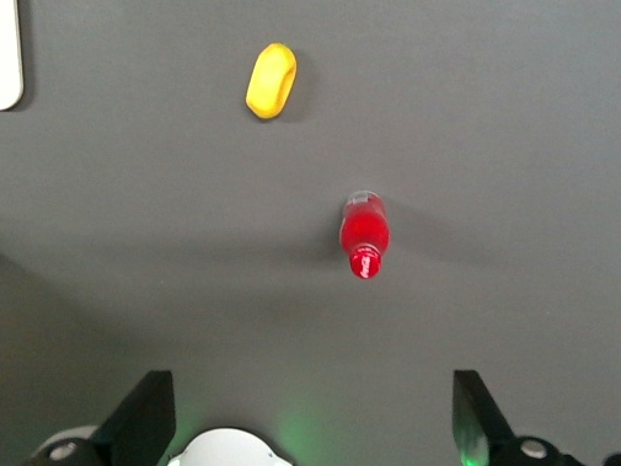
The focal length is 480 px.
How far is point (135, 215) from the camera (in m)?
0.605
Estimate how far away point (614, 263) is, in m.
0.610
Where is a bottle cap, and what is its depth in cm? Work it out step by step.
Position in the image: (365, 258)
Edge pixels: (365, 246), (365, 278)
Apparent span = 278 - 246 = 32 px
Real span: about 2.8 cm
Distance = focal length * real span / apparent span = 480 * 2.8 / 32 = 42.0 cm
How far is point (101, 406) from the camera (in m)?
0.685
